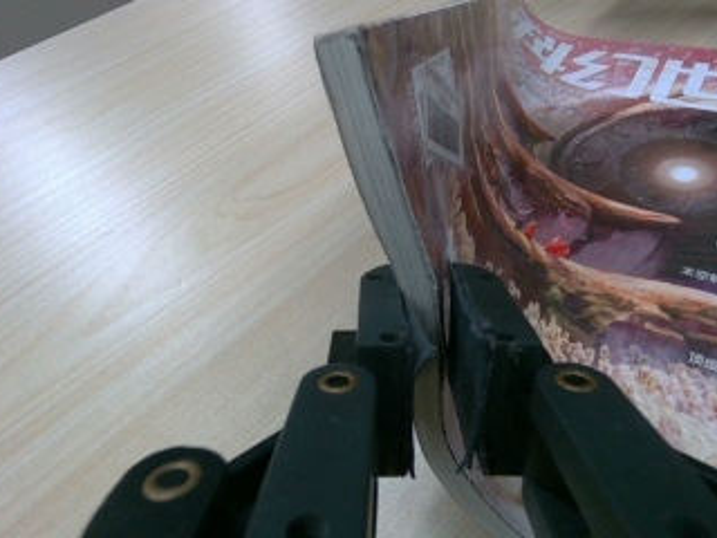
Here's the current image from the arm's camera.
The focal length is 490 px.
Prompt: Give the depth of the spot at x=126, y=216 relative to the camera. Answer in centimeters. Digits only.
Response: 25.0

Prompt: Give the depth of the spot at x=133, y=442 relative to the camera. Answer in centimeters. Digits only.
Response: 16.8

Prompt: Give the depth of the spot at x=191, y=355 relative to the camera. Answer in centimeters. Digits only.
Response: 18.6

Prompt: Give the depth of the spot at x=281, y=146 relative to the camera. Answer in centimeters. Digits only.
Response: 26.3

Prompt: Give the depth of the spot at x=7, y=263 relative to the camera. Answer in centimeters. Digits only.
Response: 24.2

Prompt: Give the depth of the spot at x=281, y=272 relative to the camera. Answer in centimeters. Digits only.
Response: 20.5

